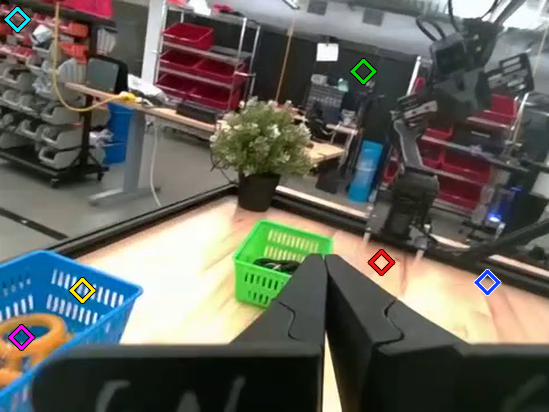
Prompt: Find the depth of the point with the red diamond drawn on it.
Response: 65.2 centimetres

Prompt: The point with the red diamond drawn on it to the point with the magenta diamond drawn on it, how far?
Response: 52.5 centimetres

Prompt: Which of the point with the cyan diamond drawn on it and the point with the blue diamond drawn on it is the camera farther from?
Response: the point with the cyan diamond drawn on it

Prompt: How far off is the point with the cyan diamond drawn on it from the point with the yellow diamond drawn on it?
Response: 327.2 centimetres

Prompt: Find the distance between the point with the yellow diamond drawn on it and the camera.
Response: 34.3 centimetres

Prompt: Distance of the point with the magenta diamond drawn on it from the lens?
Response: 31.7 centimetres

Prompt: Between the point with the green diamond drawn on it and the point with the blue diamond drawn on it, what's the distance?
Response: 473.5 centimetres

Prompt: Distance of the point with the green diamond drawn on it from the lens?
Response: 491.3 centimetres

